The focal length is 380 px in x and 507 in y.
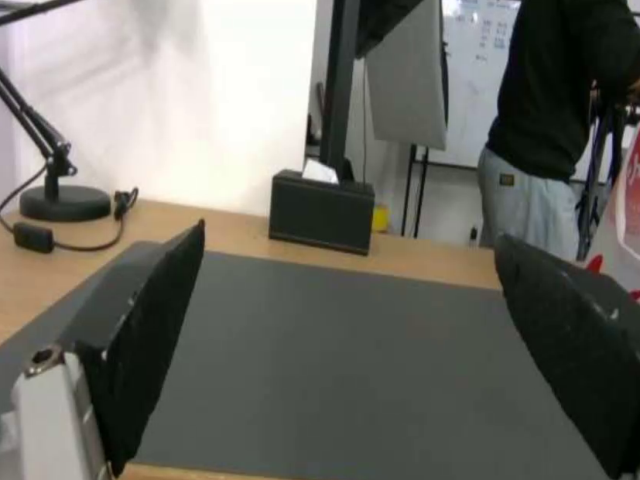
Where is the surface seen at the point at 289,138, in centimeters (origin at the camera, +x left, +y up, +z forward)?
(6.9, 17.5, 86.3)

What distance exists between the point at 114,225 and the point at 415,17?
156.2 centimetres

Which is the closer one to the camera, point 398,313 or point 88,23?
point 398,313

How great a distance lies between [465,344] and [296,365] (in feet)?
0.772

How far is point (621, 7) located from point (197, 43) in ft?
3.972

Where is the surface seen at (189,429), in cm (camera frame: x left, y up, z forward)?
(10.4, -11.3, 29.6)

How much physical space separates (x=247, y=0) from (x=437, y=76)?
124.9 cm

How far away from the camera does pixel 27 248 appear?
1.753 feet

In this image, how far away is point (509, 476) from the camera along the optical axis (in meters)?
0.305

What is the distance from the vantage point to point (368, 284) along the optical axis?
61.7 centimetres

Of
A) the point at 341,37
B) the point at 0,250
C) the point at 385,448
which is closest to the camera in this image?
the point at 385,448

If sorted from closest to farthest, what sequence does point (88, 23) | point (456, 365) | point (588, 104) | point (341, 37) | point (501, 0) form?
point (456, 365) → point (88, 23) → point (341, 37) → point (588, 104) → point (501, 0)

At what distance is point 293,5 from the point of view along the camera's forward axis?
81.4 centimetres

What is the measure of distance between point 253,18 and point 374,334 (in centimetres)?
60.6

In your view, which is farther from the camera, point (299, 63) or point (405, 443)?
point (299, 63)

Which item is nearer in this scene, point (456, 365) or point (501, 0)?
point (456, 365)

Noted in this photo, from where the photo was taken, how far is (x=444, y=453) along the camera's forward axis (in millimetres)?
316

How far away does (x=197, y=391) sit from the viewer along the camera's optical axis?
1.099ft

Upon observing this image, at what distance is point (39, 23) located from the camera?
0.817 meters

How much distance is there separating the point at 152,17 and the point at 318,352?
70.7 centimetres

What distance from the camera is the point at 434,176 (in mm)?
3026

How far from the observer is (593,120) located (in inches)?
53.47

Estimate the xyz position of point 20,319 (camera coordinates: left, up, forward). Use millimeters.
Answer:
(314, -62, 388)
